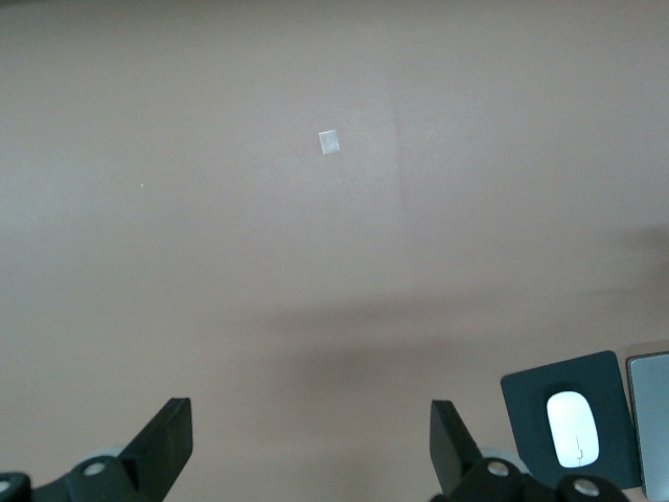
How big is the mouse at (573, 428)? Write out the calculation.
Physical span ≈ 10.7 cm
Edges: (565, 391), (581, 465)
Span in pixels = √((581 - 565)² + (465 - 391)²) = 76 px
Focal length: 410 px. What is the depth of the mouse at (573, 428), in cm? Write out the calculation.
Distance = focal length × physical span / span in pixels = 410 × 10.7 / 76 = 57.7 cm
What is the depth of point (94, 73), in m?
0.574
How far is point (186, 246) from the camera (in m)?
0.589
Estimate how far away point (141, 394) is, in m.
0.618
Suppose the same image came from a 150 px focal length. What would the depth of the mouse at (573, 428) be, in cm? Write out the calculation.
Distance = focal length × physical span / span in pixels = 150 × 10.7 / 76 = 21.1 cm
